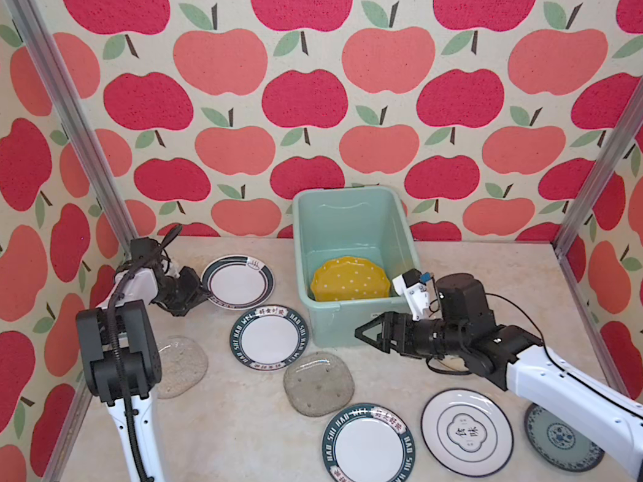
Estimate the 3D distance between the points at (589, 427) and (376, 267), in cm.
70.5
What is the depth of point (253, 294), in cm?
112.1
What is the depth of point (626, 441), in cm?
45.8
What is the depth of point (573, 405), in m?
0.51
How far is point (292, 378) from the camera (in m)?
0.97
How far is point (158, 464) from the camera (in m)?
0.65
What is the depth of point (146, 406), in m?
0.64
